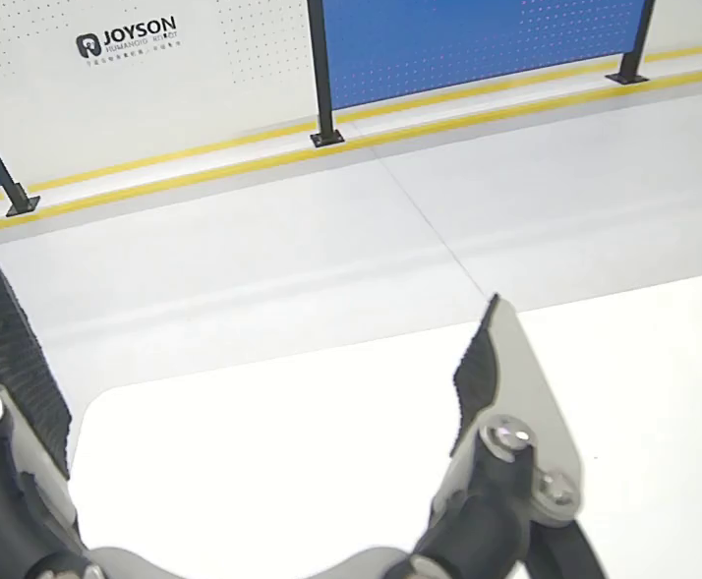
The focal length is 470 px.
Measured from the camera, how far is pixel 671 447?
0.396m

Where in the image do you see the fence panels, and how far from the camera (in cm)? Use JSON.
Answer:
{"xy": [483, 22], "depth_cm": 203.0}

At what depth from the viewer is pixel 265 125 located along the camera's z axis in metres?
2.070

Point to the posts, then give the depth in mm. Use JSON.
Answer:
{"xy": [311, 5], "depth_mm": 1791}

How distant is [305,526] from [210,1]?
1.908m

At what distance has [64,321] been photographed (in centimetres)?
140.5

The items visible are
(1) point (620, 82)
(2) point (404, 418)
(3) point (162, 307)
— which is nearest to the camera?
(2) point (404, 418)

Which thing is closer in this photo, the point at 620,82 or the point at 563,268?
the point at 563,268

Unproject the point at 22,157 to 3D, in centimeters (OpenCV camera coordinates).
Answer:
(-146.2, -59.5, 185.8)

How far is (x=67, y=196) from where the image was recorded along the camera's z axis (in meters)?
1.929

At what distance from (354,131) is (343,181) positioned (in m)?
0.378

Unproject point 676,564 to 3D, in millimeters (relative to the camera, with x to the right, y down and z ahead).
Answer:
(213, 180, 335)

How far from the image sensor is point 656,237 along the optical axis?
5.038ft

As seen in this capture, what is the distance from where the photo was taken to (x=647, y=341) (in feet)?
1.552

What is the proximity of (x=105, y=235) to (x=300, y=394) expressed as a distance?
1.606 metres

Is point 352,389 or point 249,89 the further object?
point 249,89

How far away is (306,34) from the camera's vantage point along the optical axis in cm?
186.5

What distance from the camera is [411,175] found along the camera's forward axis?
1.851 m

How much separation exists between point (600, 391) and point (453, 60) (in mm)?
1996
